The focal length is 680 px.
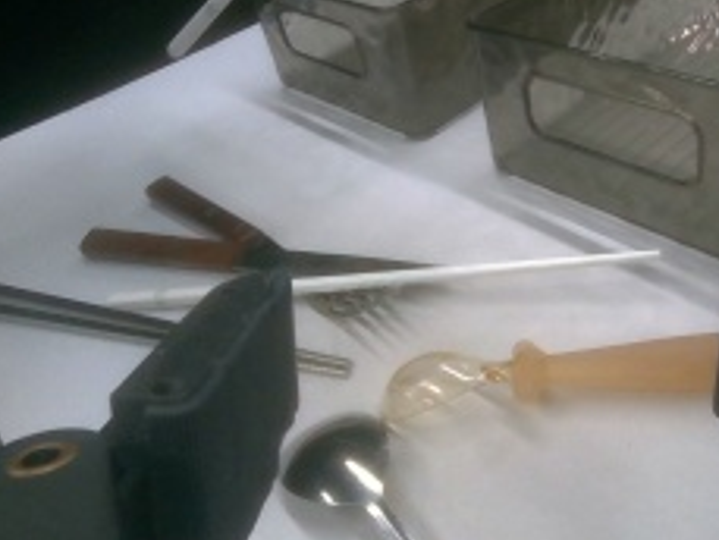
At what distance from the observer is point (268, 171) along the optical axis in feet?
1.30

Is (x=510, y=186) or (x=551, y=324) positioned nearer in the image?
(x=551, y=324)

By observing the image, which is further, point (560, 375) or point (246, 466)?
point (560, 375)

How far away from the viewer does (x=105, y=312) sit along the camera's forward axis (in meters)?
0.33

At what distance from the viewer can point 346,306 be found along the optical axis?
292 mm

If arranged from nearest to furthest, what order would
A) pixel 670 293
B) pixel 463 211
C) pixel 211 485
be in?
pixel 211 485, pixel 670 293, pixel 463 211

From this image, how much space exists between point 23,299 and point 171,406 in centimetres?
32.2

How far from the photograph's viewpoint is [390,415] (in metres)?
0.24

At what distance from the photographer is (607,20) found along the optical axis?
1.161ft

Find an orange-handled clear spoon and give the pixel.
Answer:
(566, 365)

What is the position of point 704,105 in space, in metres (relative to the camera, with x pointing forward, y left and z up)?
(0.217, -0.116, 0.056)

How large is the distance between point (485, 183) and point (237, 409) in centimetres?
27.6

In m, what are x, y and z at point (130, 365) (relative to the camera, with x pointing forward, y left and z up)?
(0.302, 0.095, -0.040)

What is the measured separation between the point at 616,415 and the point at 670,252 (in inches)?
3.31

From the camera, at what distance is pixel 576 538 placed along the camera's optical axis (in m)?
0.19

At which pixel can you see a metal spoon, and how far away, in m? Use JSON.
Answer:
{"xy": [346, 472], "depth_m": 0.218}

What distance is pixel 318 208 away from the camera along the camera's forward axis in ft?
1.17

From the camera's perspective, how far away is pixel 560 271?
0.28 m

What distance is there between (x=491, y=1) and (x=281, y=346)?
32.6 centimetres
